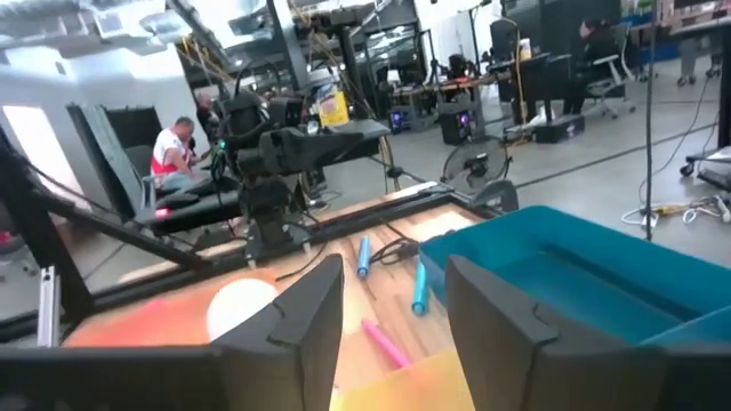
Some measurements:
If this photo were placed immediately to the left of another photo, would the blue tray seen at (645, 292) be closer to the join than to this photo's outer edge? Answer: yes
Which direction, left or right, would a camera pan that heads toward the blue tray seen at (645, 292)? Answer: right
